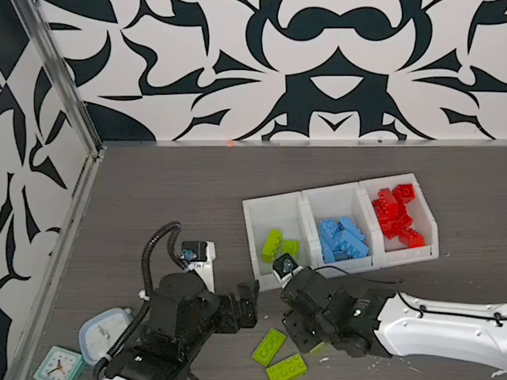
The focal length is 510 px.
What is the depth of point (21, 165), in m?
0.995
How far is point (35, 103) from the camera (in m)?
1.039
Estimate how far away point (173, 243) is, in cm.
69.4
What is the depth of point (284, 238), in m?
1.055
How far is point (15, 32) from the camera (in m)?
0.993
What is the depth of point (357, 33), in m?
1.069
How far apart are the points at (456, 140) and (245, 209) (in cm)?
58.9
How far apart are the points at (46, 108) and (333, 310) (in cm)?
77.8
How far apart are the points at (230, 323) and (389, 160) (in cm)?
64.4
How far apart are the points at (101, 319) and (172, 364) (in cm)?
35.1
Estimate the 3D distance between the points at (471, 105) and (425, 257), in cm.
42.8
